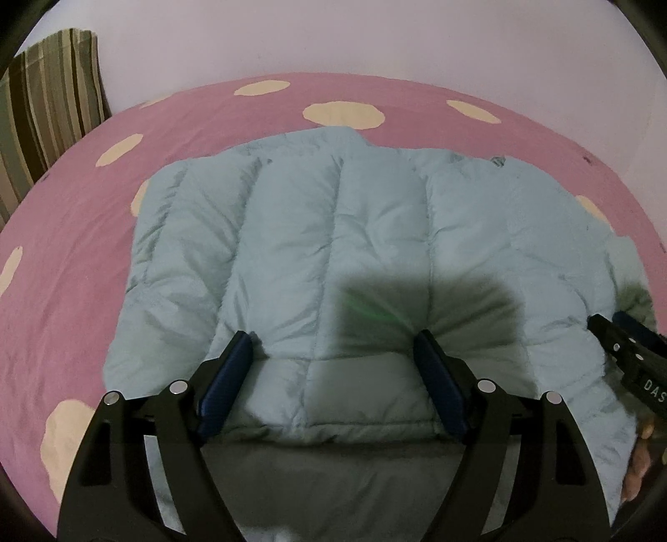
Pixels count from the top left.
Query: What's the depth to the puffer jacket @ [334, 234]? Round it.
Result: 15 cm.
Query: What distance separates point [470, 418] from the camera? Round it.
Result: 6 cm.
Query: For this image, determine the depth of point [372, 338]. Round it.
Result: 11 cm.
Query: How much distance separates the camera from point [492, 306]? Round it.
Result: 12 cm.
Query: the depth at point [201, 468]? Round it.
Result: 4 cm.
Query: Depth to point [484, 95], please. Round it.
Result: 45 cm.
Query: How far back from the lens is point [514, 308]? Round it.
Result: 12 cm.
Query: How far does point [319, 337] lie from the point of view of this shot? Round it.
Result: 11 cm.
